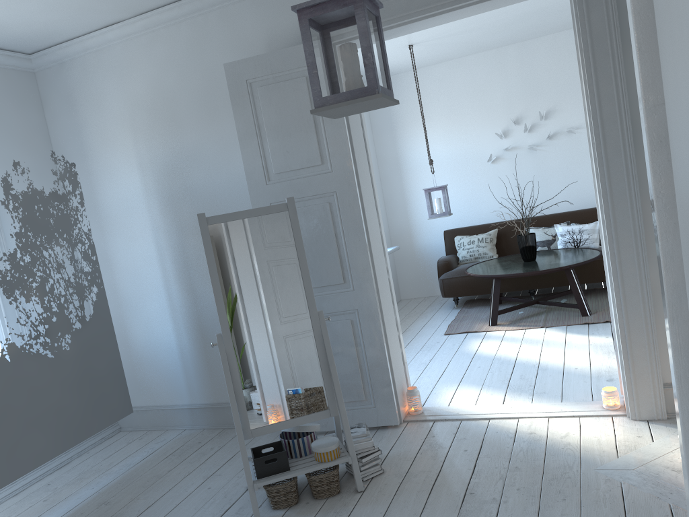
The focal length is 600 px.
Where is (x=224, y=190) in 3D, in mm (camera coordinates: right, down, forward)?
(-788, -520, 3915)

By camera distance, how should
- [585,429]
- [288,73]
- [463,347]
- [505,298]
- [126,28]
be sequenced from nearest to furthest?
[585,429] → [288,73] → [126,28] → [463,347] → [505,298]

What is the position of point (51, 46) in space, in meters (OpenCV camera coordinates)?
(-2.01, -1.53, 4.09)

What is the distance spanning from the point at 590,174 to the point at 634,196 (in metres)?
4.04

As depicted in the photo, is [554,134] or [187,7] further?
[554,134]

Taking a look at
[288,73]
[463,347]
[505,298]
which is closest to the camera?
[288,73]

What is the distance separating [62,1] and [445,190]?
12.6 feet

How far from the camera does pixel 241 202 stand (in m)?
3.89

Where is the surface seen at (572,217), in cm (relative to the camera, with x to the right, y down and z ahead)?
(255, -59, 667)

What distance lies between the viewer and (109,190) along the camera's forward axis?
4256 millimetres

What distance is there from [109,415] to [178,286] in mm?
959

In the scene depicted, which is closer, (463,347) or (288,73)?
(288,73)

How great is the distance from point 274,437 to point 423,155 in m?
4.54

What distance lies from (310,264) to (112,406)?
64.4 inches

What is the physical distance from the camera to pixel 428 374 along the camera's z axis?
458cm

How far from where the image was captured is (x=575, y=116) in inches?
264

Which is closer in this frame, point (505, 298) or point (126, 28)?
point (126, 28)

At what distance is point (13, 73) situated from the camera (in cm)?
414

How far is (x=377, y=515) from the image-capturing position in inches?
107

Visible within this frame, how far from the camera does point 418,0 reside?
321 cm

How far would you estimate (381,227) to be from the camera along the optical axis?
3.83 metres

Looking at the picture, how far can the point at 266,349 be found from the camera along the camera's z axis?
2.99 m

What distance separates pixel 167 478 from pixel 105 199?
201 centimetres
